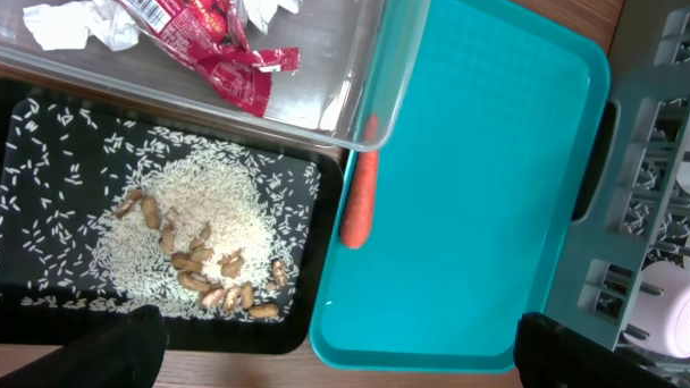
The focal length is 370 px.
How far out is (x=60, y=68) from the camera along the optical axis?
0.253m

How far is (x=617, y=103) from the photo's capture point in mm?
435

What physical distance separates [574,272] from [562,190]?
10.2cm

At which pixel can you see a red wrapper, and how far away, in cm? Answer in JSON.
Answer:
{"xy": [210, 47], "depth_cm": 27.7}

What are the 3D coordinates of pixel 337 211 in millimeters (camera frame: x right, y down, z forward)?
(-7, 17, 352)

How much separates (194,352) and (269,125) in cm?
22.5

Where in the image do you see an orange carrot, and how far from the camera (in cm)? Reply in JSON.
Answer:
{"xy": [359, 205], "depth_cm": 35.2}

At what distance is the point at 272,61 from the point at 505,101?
0.899 ft

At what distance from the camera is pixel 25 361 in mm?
302

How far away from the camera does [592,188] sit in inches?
17.40

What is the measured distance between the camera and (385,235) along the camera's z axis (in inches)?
15.37

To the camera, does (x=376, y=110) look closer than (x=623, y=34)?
Yes

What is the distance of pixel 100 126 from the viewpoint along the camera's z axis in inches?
11.45

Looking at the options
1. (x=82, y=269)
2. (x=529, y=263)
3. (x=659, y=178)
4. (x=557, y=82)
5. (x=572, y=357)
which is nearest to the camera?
(x=572, y=357)

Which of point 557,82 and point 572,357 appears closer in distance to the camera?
point 572,357

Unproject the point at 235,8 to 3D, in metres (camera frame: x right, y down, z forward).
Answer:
(-0.080, -0.136, 0.269)

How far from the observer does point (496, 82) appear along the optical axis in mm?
406

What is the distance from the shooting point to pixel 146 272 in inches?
12.53

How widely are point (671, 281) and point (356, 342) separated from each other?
1.257ft
